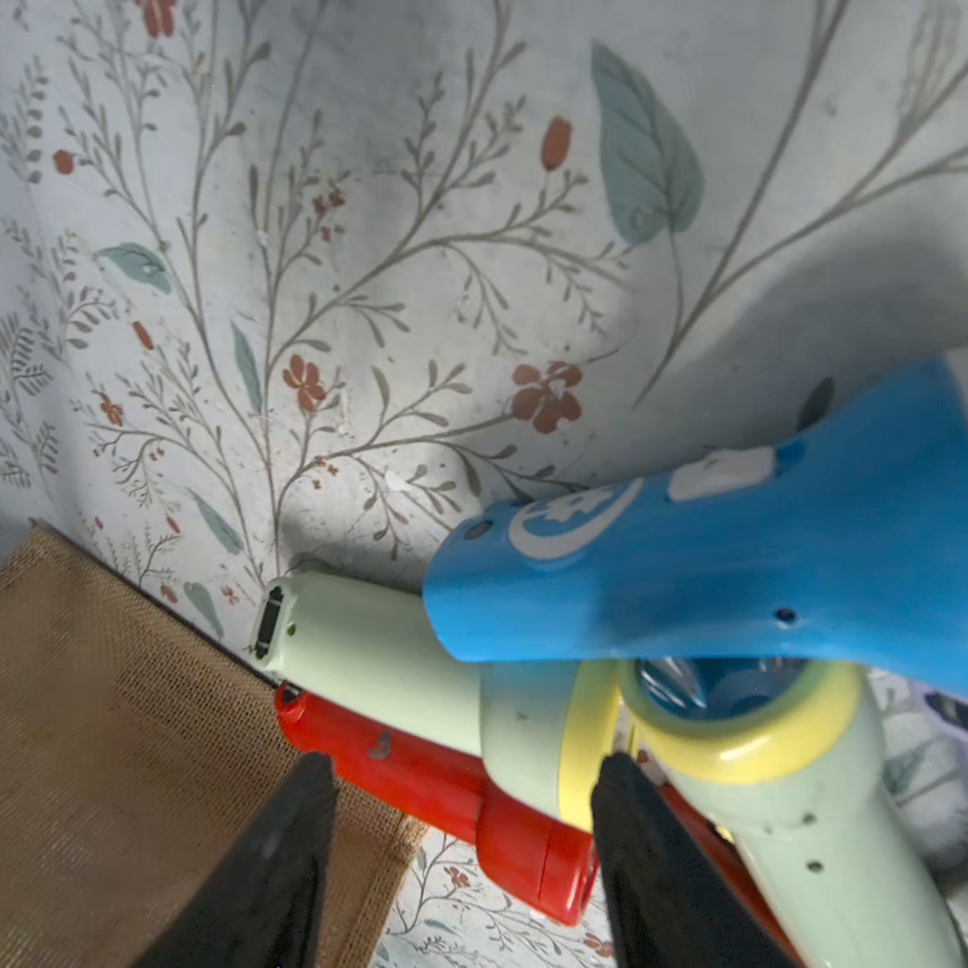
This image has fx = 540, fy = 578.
Prompt: How far am I from the red flashlight at 475,805, measured at the fingertips (centimeters)? No need to be exact. Use a full sentence.
Response: The distance from the fingertips to the red flashlight at 475,805 is 9 cm.

